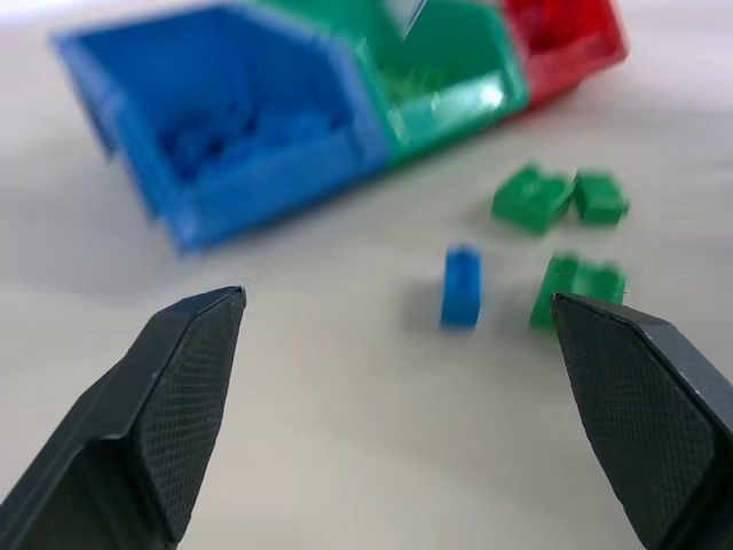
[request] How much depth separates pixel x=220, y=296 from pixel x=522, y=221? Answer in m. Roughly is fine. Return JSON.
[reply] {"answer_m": 0.15}
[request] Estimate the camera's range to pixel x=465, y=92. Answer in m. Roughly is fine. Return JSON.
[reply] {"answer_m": 0.28}
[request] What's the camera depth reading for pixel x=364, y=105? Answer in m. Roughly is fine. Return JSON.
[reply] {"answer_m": 0.24}
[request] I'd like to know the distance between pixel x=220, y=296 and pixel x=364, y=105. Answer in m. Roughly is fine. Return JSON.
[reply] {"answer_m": 0.18}
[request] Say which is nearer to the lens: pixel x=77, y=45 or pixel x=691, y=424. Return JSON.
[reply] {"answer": "pixel x=691, y=424"}
